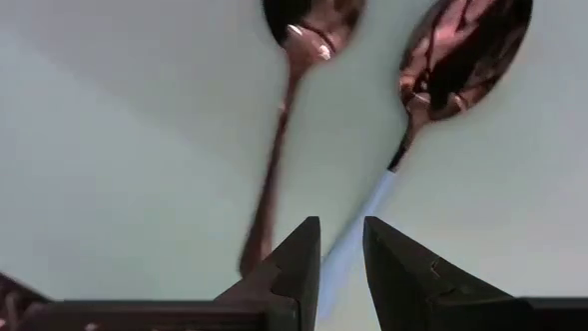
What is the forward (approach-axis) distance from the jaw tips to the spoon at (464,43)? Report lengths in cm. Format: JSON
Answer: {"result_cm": 2.3}
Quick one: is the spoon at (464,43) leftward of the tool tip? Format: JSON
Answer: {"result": false}
